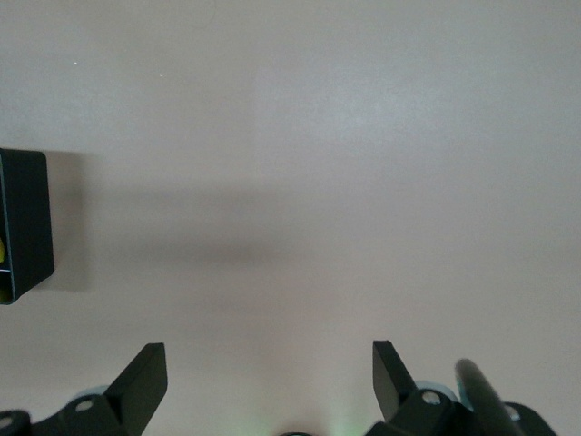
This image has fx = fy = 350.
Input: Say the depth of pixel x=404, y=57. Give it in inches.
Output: Approximately 21.3 inches
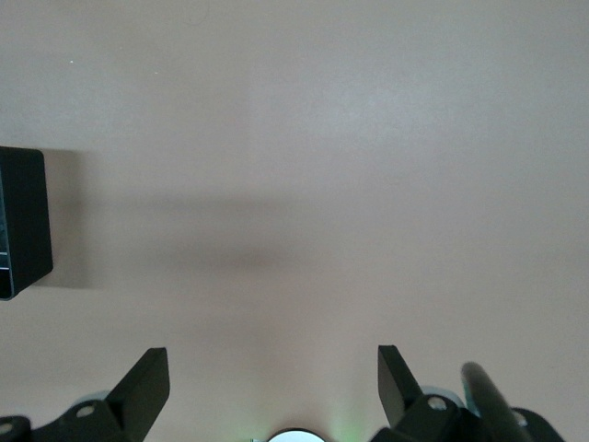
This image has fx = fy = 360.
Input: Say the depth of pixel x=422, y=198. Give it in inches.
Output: Approximately 23.5 inches
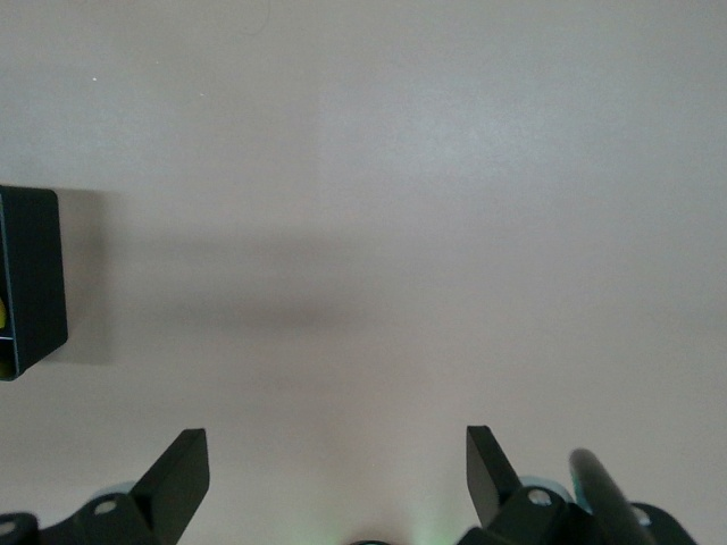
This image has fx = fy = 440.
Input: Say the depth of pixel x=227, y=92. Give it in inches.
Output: Approximately 21.9 inches
